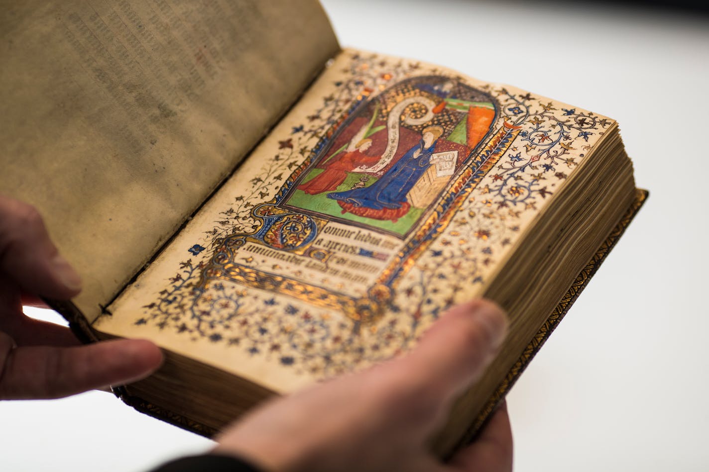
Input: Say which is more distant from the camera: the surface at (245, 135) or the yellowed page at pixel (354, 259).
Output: surface at (245, 135)
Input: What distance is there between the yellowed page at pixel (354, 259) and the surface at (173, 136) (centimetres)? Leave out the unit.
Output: 9.3
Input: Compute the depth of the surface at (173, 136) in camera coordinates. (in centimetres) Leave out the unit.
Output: 38.8
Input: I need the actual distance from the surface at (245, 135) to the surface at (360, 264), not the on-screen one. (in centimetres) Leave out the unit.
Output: 9.5
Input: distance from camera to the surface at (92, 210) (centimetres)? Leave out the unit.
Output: 36.1
